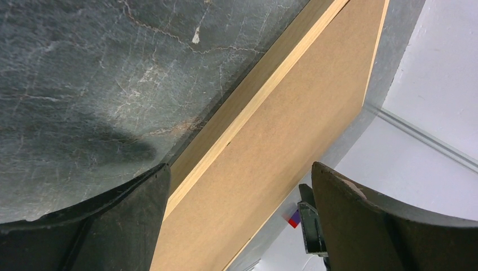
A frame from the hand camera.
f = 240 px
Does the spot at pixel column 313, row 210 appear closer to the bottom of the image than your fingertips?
yes

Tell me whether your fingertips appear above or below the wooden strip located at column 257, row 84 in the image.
below

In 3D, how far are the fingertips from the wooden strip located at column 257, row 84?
5.6 cm

